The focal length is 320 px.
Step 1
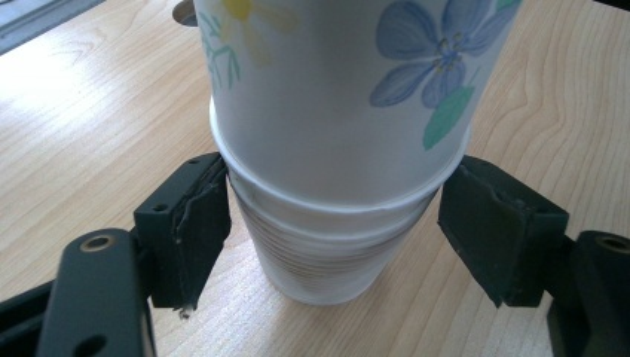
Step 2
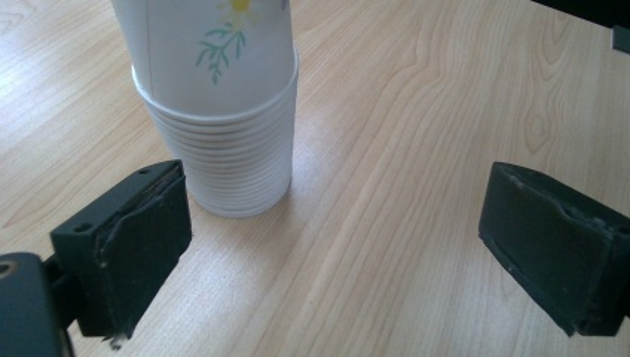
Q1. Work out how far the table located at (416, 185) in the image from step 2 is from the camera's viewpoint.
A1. 23.6 centimeters

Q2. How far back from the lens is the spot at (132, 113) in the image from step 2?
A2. 24.6 centimeters

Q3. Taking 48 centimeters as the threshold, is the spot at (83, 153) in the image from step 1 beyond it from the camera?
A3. no

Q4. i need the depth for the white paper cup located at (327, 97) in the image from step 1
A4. 5.1 centimeters

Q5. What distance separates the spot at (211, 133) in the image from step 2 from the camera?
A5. 13.5 centimeters

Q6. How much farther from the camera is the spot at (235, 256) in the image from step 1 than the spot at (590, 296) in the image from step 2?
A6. 12.2 centimeters

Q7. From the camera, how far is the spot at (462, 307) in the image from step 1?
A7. 17.0 centimeters

